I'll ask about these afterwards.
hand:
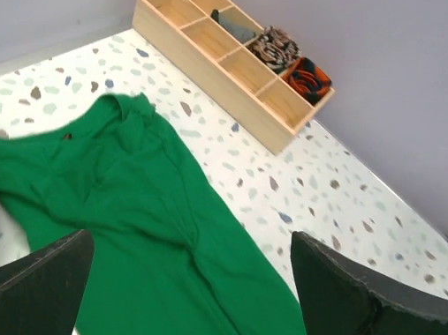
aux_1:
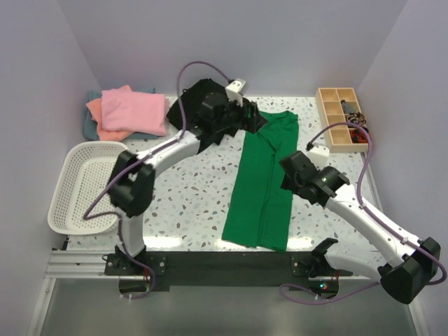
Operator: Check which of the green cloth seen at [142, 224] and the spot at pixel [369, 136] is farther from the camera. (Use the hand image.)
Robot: spot at pixel [369, 136]
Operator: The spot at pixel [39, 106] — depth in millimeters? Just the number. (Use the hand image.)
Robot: 413
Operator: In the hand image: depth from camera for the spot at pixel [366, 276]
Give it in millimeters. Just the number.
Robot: 96
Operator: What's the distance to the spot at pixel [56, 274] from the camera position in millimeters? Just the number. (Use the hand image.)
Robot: 108
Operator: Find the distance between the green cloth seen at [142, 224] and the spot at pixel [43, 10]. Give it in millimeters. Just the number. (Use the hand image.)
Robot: 289
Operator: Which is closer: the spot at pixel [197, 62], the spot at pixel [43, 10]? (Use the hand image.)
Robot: spot at pixel [43, 10]
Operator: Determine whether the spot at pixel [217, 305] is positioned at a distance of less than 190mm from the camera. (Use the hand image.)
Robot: No.
